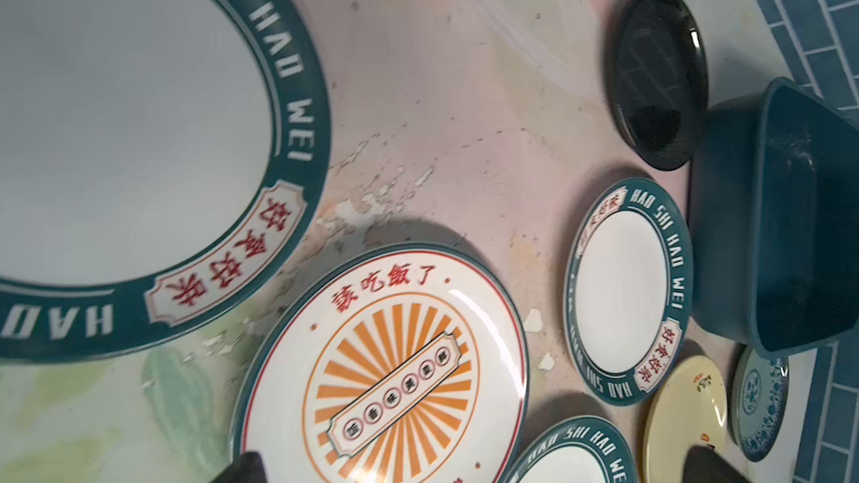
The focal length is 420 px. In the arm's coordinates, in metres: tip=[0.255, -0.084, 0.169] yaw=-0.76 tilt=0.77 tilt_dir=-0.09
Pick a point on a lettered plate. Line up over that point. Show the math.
Lettered plate: at (79, 93)
Where the gripper would land: (290, 331)
Gap right in the picture ≈ -0.077 m
Gap up in the picture ≈ 0.100 m
Picture right, in the arm's axes = (cos(yaw), sin(yaw)) = (cos(-0.76), sin(-0.76)) = (0.725, -0.689)
Picture up, in the arm's axes = (-sin(yaw), cos(yaw)) = (0.689, 0.725)
Move = gap right × picture right + gap up × picture up = -0.077 × (0.725, -0.689) + 0.100 × (0.689, 0.725) = (0.013, 0.126) m
New position = tip + move = (0.255, -0.084) + (0.013, 0.126) = (0.268, 0.042) m
Distance to move = √(0.013² + 0.126²) = 0.127 m
Lined up already (within 0.02 m)? 0.127 ≥ 0.02, so no
